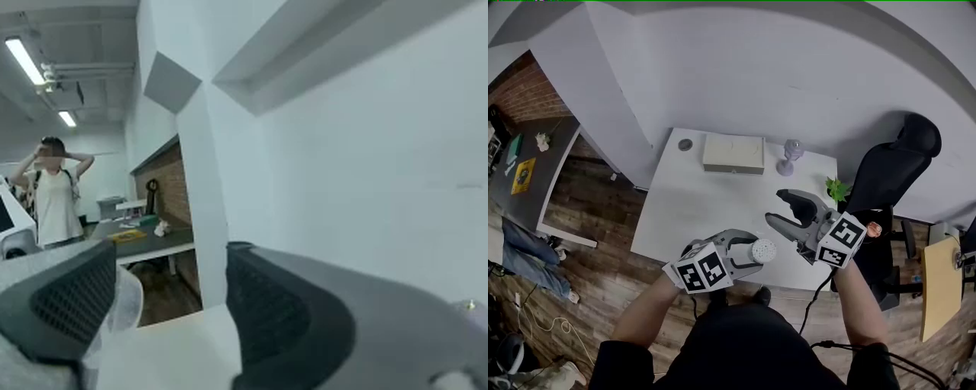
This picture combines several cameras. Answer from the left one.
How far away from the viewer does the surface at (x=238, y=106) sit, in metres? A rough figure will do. 0.75 metres
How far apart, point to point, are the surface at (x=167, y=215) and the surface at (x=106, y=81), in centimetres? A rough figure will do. 292 centimetres
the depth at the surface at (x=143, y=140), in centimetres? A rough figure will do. 246 centimetres
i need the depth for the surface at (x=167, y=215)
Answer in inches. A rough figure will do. 89 inches
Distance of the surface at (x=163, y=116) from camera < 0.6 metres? nope
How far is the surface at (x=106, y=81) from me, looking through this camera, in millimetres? 2977 millimetres
